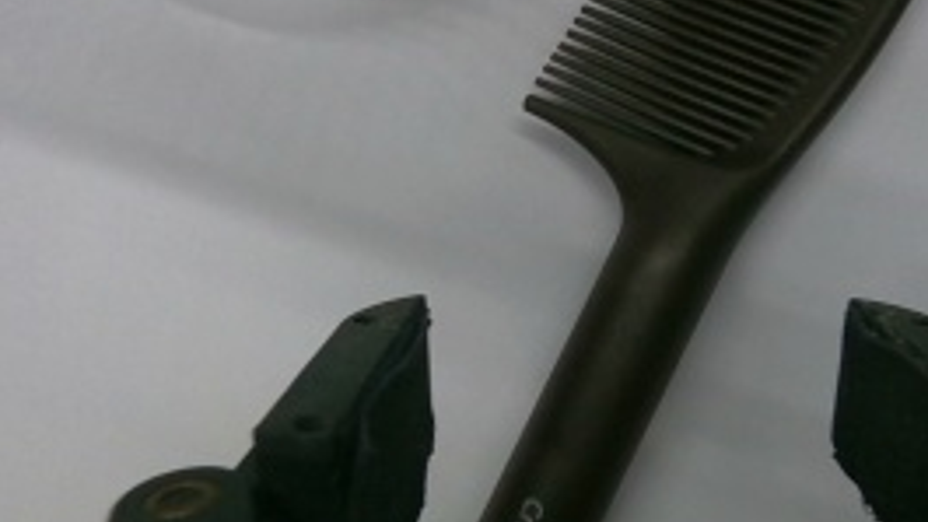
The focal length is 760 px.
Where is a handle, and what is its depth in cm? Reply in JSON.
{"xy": [681, 225], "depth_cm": 12.8}
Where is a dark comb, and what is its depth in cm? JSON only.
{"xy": [737, 19], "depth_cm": 13.6}
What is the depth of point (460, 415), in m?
0.140
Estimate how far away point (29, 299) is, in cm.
14.9
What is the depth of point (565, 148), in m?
0.141
